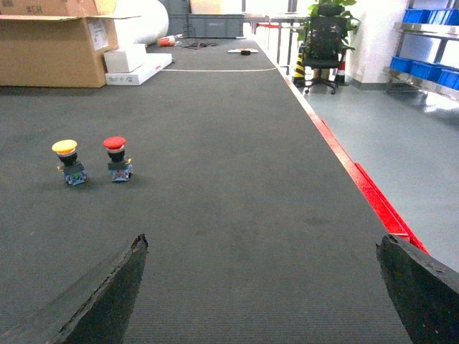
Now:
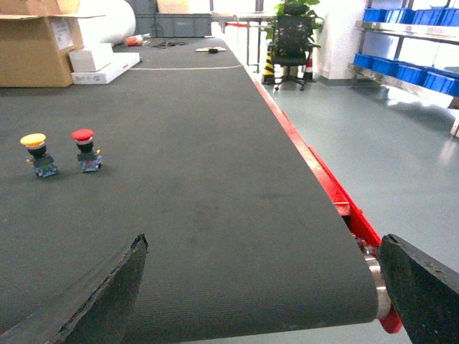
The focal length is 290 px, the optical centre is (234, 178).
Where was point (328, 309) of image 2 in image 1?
out of view
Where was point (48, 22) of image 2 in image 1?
[85, 23]
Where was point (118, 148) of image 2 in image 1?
[150, 156]
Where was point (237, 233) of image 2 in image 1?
[281, 266]
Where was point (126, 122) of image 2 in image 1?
[158, 126]
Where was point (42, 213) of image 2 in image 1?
[70, 228]
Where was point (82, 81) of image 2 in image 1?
[115, 82]
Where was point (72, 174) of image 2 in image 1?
[101, 183]
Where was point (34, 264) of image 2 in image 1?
[59, 288]
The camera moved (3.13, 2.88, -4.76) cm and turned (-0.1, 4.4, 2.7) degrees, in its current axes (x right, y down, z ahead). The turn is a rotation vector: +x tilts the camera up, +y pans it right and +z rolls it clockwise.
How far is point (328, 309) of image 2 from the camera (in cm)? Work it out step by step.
Same point in image 1: out of view, so can't triangulate
Depth by eye ≈ 35.2 cm
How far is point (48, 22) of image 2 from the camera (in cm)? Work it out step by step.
Same point in image 1: (85, 23)
Lens distortion: small
With the camera's turn undone = (85, 23) rotated by (0.1, -4.4, -2.7) degrees = (48, 23)
Parallax in y = 23 - 22 = 1 px, too small to triangulate
Depth by eye ≈ 102.5 cm
